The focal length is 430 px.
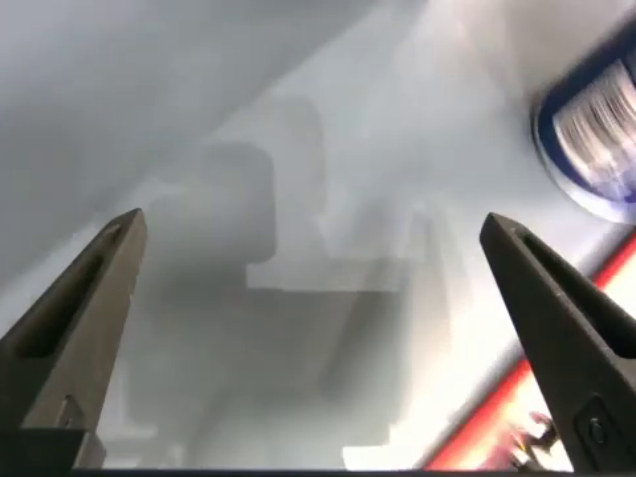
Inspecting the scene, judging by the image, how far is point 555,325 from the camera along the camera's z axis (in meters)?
0.096

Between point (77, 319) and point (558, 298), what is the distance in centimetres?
9.8

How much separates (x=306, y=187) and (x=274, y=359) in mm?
66

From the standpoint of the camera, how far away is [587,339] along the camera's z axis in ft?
0.283

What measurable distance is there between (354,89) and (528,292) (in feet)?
0.374

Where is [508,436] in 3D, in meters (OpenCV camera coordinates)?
(0.065, 0.068, 0.153)

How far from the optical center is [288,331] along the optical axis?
0.506ft

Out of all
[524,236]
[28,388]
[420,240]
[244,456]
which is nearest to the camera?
[28,388]

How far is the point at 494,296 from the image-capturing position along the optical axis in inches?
6.45

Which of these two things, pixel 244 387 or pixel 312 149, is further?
pixel 312 149

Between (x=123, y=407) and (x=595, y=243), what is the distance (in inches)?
7.20

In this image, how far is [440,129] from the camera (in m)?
0.183

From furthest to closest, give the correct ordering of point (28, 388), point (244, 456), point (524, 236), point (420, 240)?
point (420, 240)
point (244, 456)
point (524, 236)
point (28, 388)

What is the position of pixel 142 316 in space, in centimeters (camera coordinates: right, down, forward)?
(-6.3, 2.8, 15.2)

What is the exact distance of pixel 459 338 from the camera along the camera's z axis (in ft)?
0.520

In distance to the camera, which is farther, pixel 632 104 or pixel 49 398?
pixel 632 104

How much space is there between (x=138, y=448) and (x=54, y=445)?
0.303 ft

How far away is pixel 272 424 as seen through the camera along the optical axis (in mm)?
145

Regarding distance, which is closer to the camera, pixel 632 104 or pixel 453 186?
pixel 632 104

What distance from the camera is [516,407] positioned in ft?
0.506

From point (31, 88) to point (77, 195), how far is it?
0.054 m

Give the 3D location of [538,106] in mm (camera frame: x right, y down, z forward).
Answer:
(91, -55, 189)

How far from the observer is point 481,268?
167 mm
